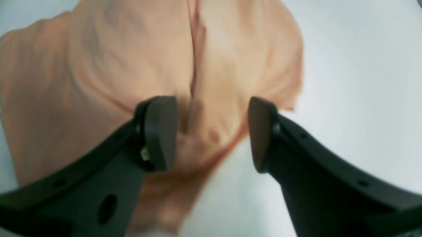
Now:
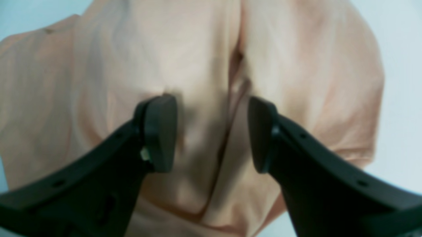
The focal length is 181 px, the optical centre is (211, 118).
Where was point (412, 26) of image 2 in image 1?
[327, 13]
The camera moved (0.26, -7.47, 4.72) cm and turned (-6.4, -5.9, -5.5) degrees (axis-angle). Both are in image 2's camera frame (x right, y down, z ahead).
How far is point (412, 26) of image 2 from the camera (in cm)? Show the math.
Same point in image 1: (327, 13)
Lens distortion: too large to triangulate
Depth: about 20.0 cm
